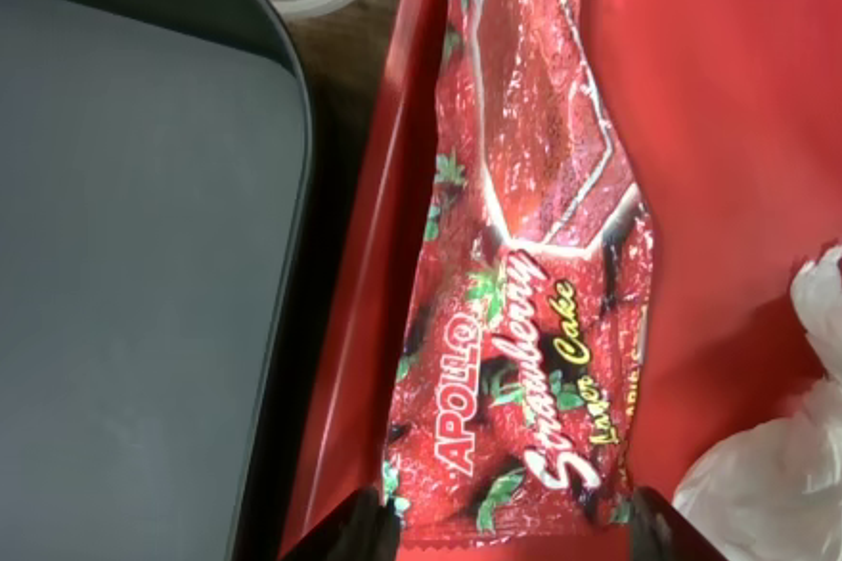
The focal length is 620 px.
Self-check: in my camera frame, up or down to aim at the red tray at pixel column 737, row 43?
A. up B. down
A.
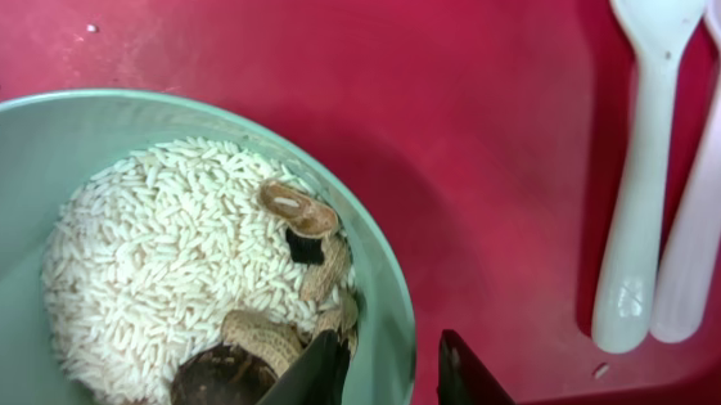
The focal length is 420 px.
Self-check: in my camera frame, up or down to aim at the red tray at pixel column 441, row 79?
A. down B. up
B.
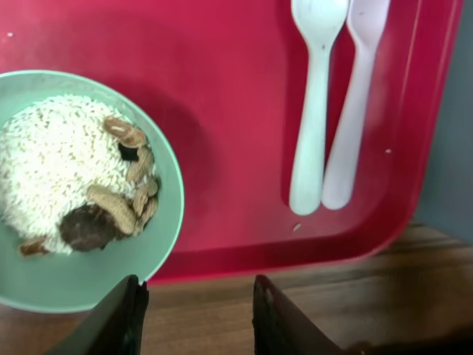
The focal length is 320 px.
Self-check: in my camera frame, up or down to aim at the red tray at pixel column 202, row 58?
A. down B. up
B.
